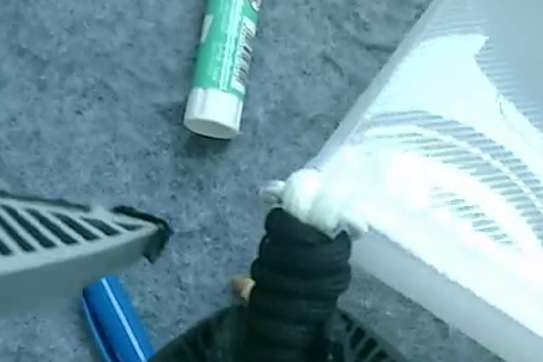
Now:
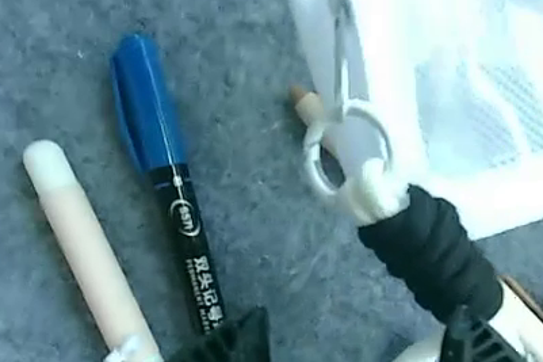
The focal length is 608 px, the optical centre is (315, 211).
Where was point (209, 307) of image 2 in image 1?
out of view
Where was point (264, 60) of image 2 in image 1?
[207, 259]
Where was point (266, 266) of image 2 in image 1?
out of view
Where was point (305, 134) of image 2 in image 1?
hidden
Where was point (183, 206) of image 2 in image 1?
out of view
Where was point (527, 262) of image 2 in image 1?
out of view
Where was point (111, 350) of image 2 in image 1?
out of view
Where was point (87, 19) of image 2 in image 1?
hidden
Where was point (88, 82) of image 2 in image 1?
[67, 317]
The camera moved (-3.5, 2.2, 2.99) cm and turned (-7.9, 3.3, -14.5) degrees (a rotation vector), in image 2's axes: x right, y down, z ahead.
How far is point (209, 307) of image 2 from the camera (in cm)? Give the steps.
Same point in image 1: out of view, so can't triangulate
Estimated depth: about 17.2 cm
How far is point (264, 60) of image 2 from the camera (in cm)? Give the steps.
Same point in image 1: (207, 259)
Lens distortion: small
Without the rotation = (207, 259) rotated by (7.9, -3.3, 14.5) degrees = (172, 143)
Disparity in x = 172 - 264 = -92 px
Pixels from centre = 172 - 315 = -143 px
Depth = (focal length * move right - pixels from centre * move ahead) / disparity = (608 * (-3.5) - (-143) * 2.99) / (-92) = (-2128 - (-427.57)) / (-92) = -1700.43 / (-92) = 18.5 cm
